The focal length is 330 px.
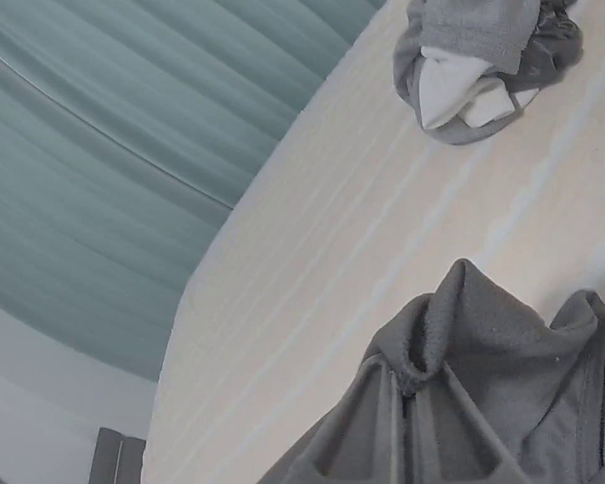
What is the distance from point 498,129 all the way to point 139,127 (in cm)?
152.3

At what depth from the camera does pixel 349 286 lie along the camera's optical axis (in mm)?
371

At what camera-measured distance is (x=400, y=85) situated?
0.356 m

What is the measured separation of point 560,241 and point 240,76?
140.4cm

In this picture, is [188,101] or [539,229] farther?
[188,101]

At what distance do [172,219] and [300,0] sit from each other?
1.189m

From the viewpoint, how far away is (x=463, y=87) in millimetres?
229

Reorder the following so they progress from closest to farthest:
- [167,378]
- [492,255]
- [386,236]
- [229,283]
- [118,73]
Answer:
[492,255] < [386,236] < [229,283] < [167,378] < [118,73]

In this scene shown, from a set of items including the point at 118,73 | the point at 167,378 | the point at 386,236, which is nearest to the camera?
the point at 386,236

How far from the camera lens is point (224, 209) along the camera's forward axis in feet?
5.494

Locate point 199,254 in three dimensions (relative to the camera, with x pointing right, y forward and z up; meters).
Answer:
(-0.559, 1.808, -0.073)

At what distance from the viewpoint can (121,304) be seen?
77.39 inches

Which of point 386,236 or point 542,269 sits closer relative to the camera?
point 542,269

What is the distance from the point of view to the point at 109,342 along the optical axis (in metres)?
2.118

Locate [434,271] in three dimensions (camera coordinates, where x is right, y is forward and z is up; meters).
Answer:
(0.108, 0.256, -0.027)

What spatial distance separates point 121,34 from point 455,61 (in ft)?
4.735

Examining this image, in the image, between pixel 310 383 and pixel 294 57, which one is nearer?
pixel 310 383

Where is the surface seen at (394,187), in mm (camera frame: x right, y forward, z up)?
(107, 370, 63)

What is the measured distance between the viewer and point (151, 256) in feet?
5.868

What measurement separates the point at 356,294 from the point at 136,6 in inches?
55.84

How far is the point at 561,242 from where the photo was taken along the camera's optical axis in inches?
6.39

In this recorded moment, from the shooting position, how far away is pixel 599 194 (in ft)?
0.479

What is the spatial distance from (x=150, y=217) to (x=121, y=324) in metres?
0.849
